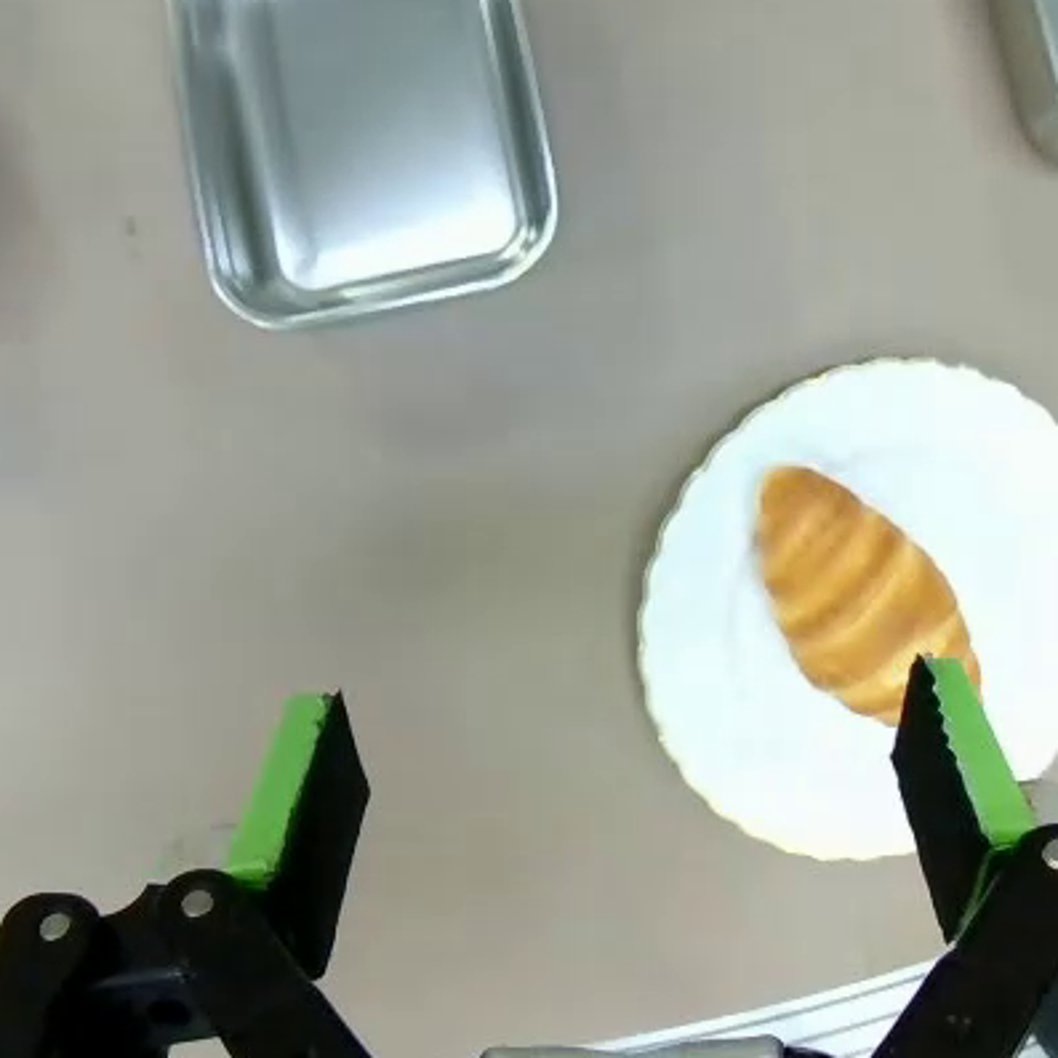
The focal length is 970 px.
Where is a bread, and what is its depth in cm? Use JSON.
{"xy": [859, 592], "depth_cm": 35.8}
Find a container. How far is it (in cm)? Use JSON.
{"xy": [361, 70], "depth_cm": 37.2}
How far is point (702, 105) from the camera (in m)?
0.380
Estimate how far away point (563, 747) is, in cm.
40.8
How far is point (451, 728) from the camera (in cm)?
40.6
